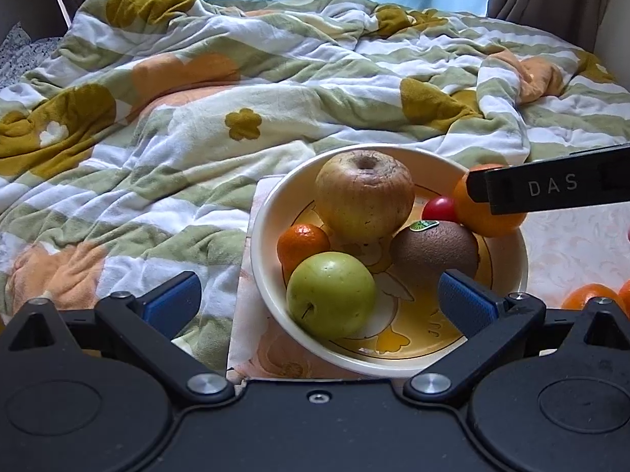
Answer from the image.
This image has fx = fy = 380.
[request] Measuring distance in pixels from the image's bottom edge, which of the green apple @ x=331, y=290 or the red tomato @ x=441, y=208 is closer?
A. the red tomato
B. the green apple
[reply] B. the green apple
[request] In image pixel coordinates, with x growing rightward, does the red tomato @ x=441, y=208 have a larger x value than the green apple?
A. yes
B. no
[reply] A. yes
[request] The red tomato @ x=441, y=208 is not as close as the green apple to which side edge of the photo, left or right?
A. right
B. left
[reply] B. left
